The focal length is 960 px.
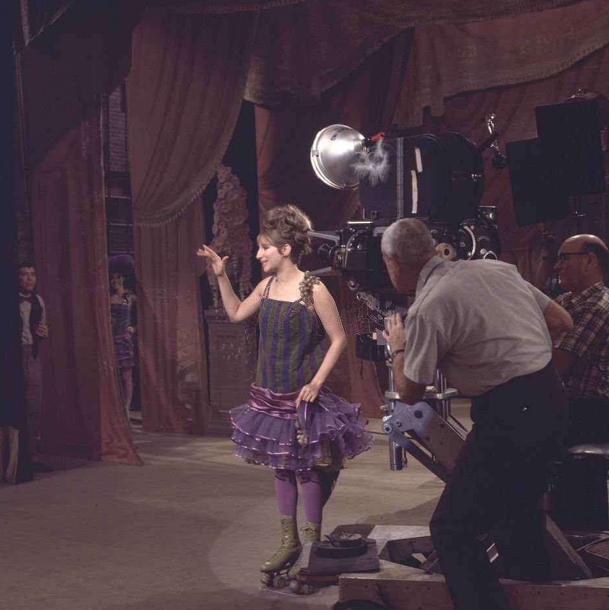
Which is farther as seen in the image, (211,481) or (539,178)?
(211,481)

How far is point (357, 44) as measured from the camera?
767 cm

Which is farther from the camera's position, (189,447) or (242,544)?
(189,447)

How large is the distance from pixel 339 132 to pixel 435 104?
4.95m

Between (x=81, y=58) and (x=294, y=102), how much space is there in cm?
210

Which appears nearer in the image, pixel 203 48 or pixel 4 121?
pixel 4 121

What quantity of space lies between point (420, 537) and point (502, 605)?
813 mm

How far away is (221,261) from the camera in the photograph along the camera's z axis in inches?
159

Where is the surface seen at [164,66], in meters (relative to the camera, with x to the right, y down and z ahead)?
(-1.11, -1.88, 7.62)

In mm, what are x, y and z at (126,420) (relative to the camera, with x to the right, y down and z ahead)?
(-1231, 801, 6675)

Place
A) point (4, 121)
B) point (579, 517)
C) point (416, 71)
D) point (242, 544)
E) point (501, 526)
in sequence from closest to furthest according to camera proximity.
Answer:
point (501, 526) → point (579, 517) → point (242, 544) → point (4, 121) → point (416, 71)

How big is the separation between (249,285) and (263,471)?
2.52 metres

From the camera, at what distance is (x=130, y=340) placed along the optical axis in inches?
326

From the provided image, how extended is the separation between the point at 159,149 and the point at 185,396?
78.9 inches

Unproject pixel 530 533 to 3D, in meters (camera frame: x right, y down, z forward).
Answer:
(0.69, 0.70, 2.93)

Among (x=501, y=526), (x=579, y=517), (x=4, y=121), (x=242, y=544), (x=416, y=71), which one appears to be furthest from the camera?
(x=416, y=71)

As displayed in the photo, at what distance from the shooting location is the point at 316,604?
3.63 metres

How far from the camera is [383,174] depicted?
3.72m

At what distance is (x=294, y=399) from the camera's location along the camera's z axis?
3856 mm

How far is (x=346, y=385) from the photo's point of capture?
8.64 metres

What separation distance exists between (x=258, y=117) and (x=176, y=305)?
183cm

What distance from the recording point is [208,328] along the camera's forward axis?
8.58 m

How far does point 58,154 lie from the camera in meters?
6.71
